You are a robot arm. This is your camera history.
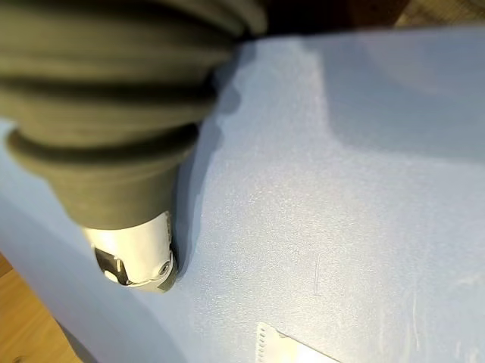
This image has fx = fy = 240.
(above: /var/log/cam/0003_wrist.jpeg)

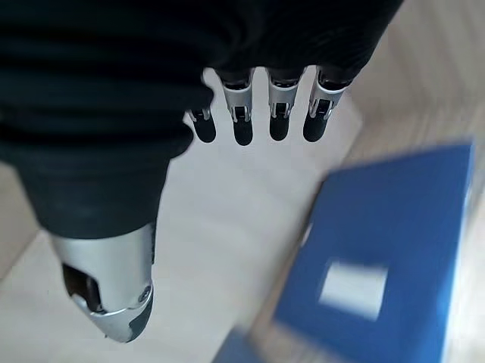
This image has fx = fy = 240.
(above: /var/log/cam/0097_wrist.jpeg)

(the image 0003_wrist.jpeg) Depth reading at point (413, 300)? 8.7 cm.
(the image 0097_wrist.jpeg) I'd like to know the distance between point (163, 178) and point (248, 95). 10.7 cm.
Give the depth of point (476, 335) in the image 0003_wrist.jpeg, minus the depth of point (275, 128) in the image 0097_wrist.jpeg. -11.3 cm.
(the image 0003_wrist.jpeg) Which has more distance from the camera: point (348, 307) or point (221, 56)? Point (348, 307).
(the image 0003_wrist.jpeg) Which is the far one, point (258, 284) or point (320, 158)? Point (258, 284).
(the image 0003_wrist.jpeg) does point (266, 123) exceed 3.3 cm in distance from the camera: Yes.
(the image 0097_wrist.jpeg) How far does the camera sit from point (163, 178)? 6.5 cm.
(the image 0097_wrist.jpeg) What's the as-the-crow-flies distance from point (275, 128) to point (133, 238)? 14.7 cm.
